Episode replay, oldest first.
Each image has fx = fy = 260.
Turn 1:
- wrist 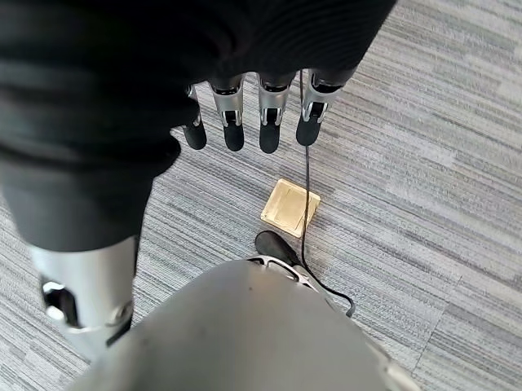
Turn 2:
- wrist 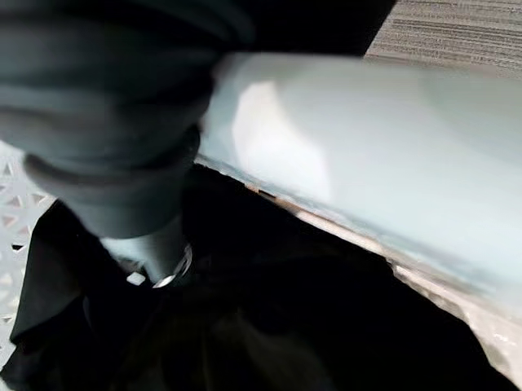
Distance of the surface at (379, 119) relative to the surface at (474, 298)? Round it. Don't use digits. six centimetres
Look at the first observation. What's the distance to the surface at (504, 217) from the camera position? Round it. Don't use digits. fifty-five centimetres
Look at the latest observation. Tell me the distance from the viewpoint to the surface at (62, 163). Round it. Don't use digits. six centimetres
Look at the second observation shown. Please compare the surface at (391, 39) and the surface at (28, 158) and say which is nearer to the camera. the surface at (28, 158)
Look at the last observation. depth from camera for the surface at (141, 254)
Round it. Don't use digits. nine centimetres
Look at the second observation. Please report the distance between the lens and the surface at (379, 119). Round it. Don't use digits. five centimetres
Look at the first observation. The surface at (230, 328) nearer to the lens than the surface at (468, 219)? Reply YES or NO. YES
